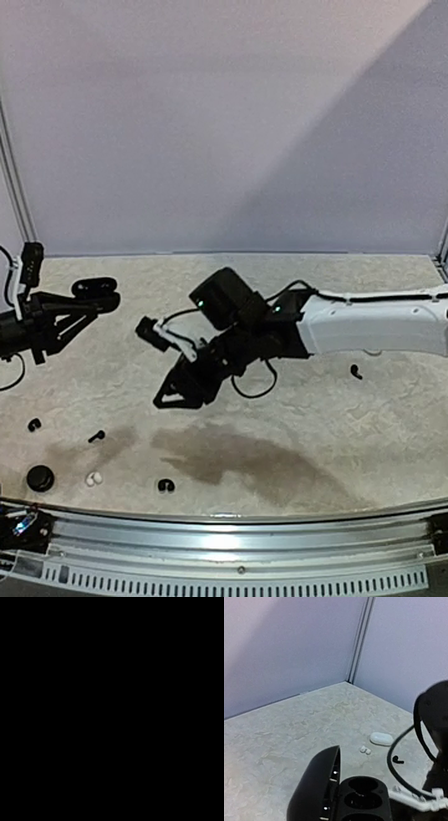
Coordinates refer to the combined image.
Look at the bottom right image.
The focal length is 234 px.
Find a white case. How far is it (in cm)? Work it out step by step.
Position in the image: (381, 738)
Endpoints: (370, 737), (392, 741)
Size in the image = √((392 − 370)² + (741 − 737)²) = 22 px
Physical size ≈ 6.4 cm
Depth = focal length × physical size ÷ size in the image = 234 × 6.4 ÷ 22 = 68.1 cm
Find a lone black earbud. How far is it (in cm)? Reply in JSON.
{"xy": [396, 760], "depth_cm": 59.6}
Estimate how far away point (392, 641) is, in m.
0.89
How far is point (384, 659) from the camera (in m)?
0.94
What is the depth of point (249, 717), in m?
0.61
